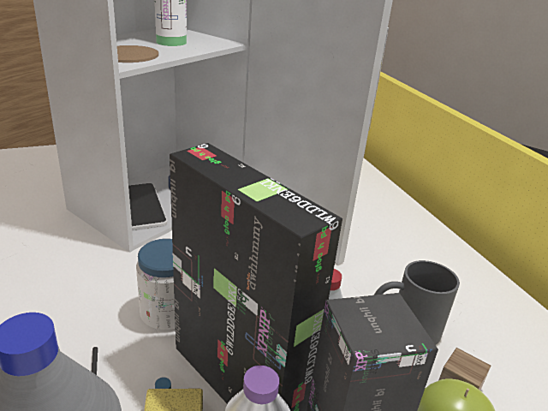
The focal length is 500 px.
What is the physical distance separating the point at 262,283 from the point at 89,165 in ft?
1.576

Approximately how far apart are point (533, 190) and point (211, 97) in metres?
0.589

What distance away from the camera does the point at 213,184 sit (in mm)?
465

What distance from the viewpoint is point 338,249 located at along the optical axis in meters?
0.828

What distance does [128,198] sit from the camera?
77.6cm

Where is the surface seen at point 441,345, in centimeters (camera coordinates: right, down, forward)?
(23.0, 19.3, 70.4)

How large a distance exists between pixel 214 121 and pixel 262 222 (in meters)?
0.601

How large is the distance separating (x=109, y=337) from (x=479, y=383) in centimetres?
46.7

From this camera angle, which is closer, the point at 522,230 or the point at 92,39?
the point at 92,39

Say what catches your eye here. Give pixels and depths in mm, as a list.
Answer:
- box (247, 272): 467 mm
- mug (425, 300): 658 mm
- phone (145, 207): 920 mm
- coaster (136, 53): 756 mm

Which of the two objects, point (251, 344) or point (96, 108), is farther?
point (96, 108)

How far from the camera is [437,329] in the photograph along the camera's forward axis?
68.4 centimetres

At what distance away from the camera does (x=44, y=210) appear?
0.915 meters

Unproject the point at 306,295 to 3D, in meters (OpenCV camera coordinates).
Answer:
(0.028, 0.079, 0.439)

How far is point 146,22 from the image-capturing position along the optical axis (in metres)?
0.913

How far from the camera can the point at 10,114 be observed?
8.124 ft

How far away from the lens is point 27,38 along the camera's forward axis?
241.4cm

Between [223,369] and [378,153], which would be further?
[378,153]
